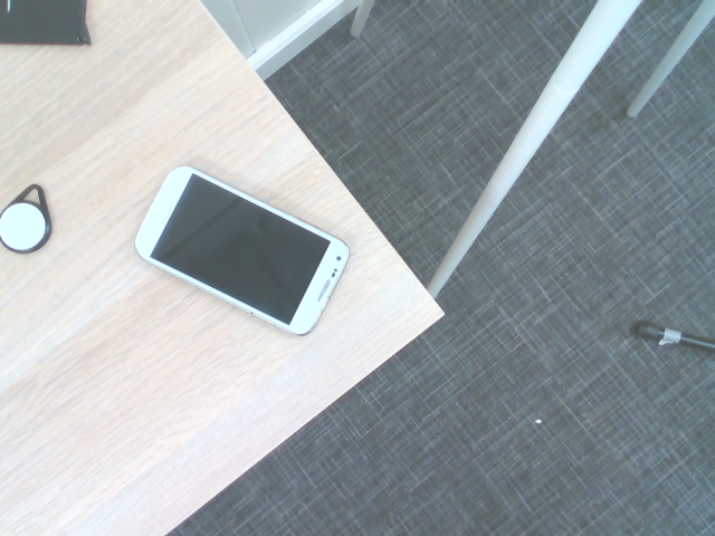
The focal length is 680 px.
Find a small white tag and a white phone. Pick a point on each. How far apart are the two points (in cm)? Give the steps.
Small white tag: pixel (24, 220), depth ≈ 43.9 cm
White phone: pixel (240, 249), depth ≈ 43.4 cm
Gap across the image ≈ 14.1 cm
Depth gap = 43.9 − 43.4 = 0.5 cm
Total distance = √(gap across the image² + depth gap²) = √(14.1² + 0.5²) = 14.1 cm
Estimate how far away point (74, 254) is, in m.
0.442
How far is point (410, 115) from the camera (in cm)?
117.7
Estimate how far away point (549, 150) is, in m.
1.161
